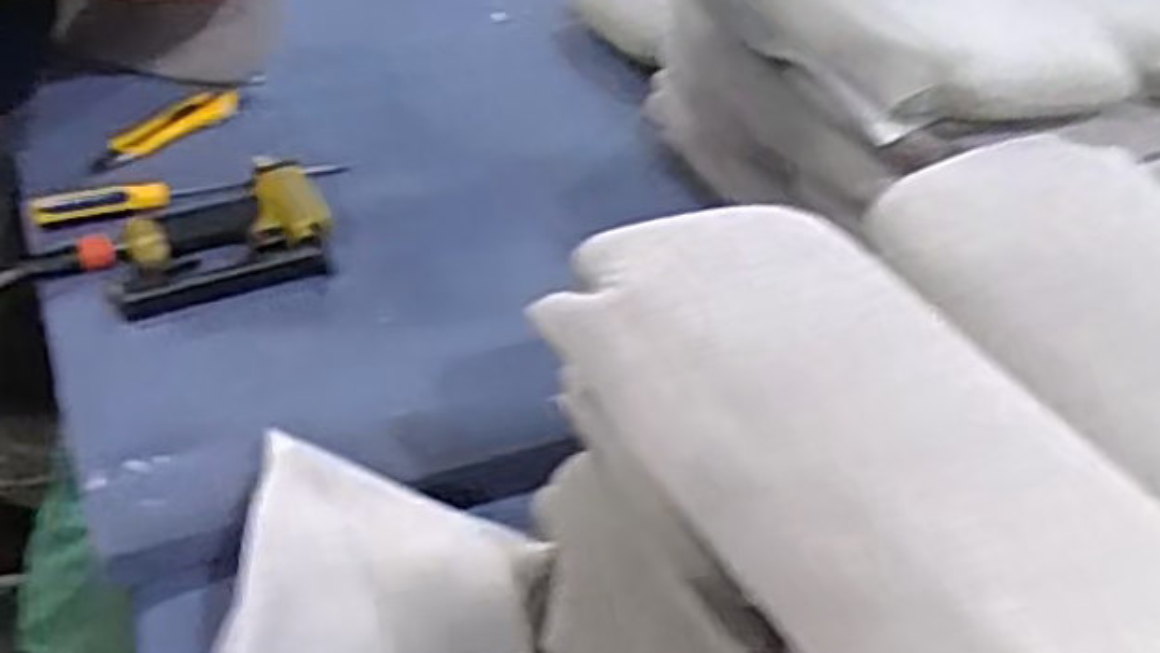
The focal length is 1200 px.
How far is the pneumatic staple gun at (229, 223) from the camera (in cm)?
104.4
